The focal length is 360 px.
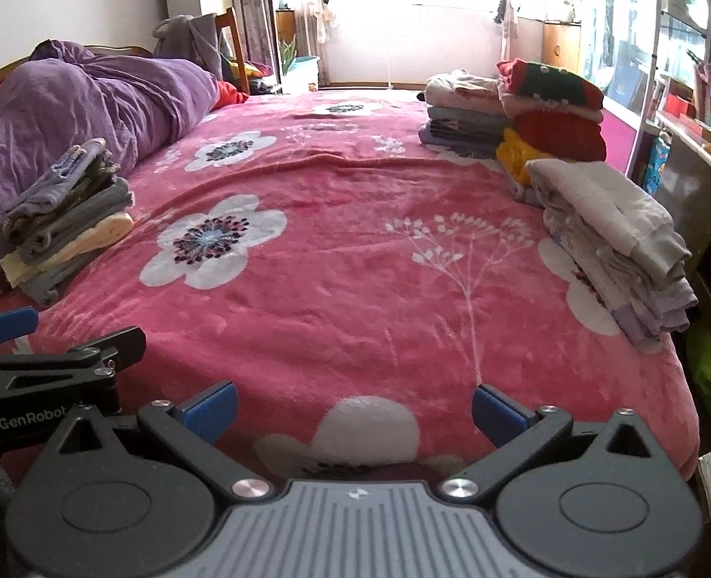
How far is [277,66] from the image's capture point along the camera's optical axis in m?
2.075

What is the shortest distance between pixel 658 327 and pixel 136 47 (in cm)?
236.9

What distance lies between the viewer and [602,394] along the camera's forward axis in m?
0.276

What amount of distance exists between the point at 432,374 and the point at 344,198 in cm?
33.8

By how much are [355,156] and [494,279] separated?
40.3 centimetres

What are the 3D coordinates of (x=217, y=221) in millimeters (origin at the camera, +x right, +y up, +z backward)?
(-223, 111, -541)

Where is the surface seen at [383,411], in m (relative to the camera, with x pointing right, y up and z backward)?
(0.024, -0.105, -0.294)

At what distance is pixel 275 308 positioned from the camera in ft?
1.283

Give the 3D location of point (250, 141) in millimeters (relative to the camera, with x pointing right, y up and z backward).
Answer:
(-263, 371, -816)

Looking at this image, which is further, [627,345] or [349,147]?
[349,147]

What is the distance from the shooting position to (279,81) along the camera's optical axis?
2140 millimetres

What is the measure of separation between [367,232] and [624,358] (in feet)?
1.206

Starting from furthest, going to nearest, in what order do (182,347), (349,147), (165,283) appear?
1. (349,147)
2. (165,283)
3. (182,347)

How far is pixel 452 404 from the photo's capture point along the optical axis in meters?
0.292

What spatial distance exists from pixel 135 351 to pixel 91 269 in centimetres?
47.1

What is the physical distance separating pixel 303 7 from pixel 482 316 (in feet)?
11.634

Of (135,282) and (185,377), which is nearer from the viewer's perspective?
(185,377)

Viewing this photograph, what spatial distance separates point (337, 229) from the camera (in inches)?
19.57

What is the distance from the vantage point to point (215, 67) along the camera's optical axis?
4.242 feet

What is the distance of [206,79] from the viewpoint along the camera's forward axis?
36.96 inches

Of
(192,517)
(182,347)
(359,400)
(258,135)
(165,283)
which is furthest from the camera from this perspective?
(258,135)

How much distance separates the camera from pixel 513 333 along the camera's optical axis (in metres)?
0.339

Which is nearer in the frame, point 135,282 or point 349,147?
point 135,282
